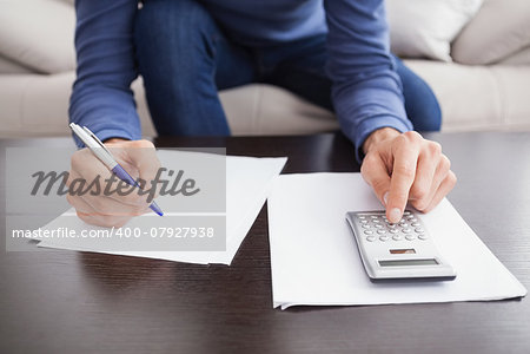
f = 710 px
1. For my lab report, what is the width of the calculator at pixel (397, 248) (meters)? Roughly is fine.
0.07 m
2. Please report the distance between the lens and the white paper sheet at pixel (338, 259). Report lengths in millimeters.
639 mm
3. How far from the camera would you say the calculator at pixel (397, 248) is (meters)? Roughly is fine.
0.63 m
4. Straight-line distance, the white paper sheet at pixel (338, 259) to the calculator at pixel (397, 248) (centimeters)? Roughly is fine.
5 cm
